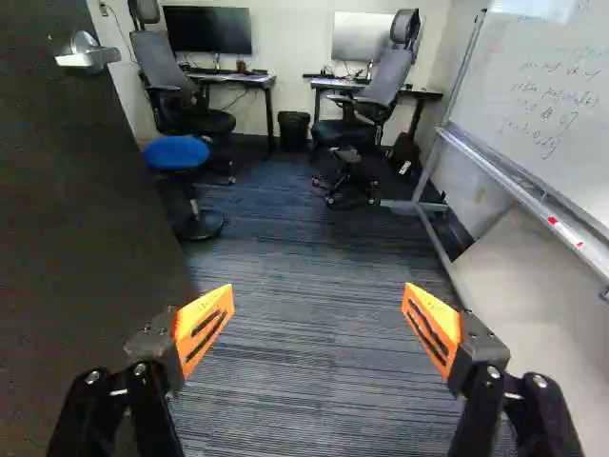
Operator: Tell me if the dark carpet @ (x=304, y=315) is nearer to the camera than 60 cm.
Robot: nope
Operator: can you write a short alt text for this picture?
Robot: a robot gripper with orange fingertips faces a small office with two desks, rolling chairs and a whiteboard.
Operator: Give me the depth of the surface at (x=411, y=166). I need it in cm.
Robot: 239 cm
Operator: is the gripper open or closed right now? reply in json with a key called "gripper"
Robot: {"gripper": "open"}
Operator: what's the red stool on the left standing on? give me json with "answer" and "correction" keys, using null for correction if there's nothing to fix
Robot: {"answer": "the carpeted floor", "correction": "the stool's seat is blue, not red"}
